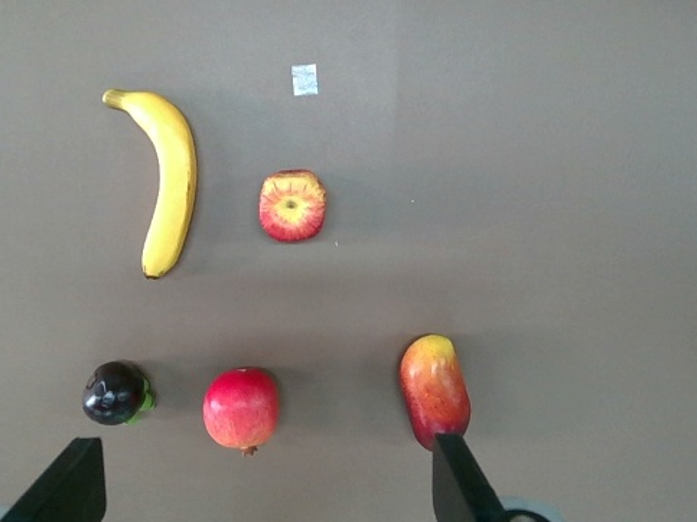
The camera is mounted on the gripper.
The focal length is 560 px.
> Is the pointing axis of your fingers within 0.026 metres of the apple at (x=293, y=206)?
[A] No [B] Yes
A
> To get my fingers lined up with the banana at (x=168, y=182), which way and how far do I move sideways?
[A] 0.124 metres left [B] 0.124 metres right
A
> up or down, gripper frame, gripper line to the banana at (x=168, y=182), how far
[A] 0.082 metres down [B] 0.082 metres up
B
> How far to go forward till I'm level with the apple at (x=293, y=206)?
[A] 0.643 metres [B] 0.358 metres
B
> Give the depth of the banana at (x=168, y=182) relative to the camera.
[A] 0.537 metres [B] 0.336 metres
A
